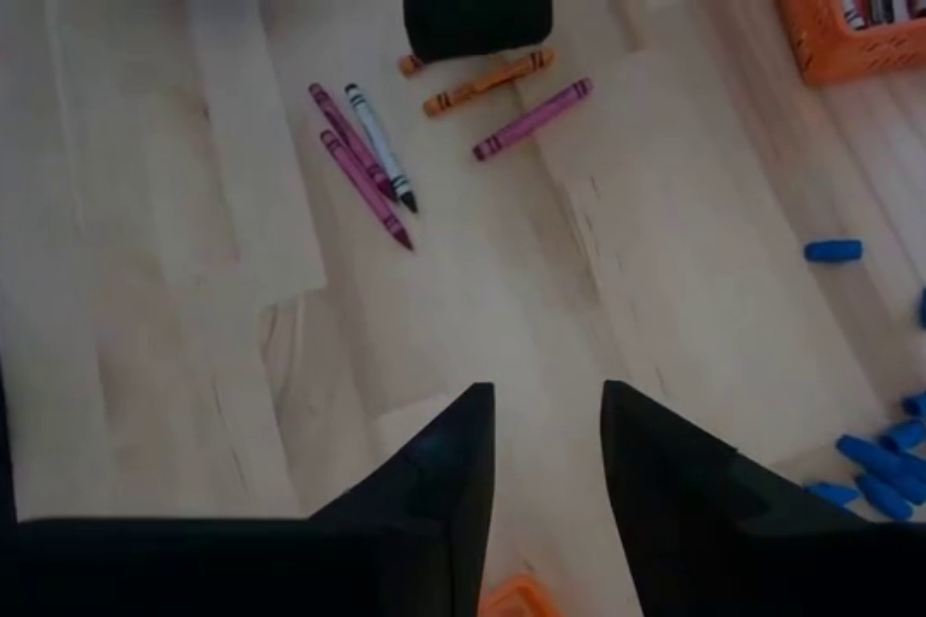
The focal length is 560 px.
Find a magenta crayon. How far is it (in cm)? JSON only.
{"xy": [523, 127], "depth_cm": 32.0}
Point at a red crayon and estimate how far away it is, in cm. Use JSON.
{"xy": [359, 151], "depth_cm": 32.6}
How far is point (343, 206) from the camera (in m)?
0.32
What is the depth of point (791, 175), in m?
0.31
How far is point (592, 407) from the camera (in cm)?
28.7
